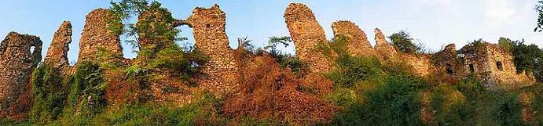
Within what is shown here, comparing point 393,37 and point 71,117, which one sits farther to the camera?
point 393,37

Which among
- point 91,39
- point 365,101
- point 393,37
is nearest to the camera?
point 365,101

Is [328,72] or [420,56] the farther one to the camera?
[420,56]

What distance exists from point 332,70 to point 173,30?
17.4ft

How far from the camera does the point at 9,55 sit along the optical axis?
19966 mm

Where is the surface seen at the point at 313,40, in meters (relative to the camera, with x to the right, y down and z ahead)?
(1.45, -0.79, 21.04)

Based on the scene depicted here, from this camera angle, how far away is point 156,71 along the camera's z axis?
18846mm

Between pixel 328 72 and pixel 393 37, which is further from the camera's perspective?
pixel 393 37

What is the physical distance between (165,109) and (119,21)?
10.7 ft

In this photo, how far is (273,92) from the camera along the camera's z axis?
17.1m

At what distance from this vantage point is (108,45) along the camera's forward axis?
64.7ft

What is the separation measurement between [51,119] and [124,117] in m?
2.60

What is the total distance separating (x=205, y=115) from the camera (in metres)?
16.7

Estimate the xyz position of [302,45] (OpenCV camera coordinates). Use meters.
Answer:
(1.09, -0.63, 21.05)

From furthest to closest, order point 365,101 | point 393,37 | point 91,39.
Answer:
point 393,37
point 91,39
point 365,101

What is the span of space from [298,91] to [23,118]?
8.43 metres

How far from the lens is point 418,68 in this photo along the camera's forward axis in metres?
23.0

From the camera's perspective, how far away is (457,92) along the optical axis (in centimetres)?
1907

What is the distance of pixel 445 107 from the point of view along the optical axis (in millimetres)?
16537

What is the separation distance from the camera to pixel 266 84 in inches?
696

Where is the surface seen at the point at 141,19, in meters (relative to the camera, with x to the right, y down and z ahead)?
(-4.06, -1.35, 18.95)

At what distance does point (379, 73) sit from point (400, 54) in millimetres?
4218

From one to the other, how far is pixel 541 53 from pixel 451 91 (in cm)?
805
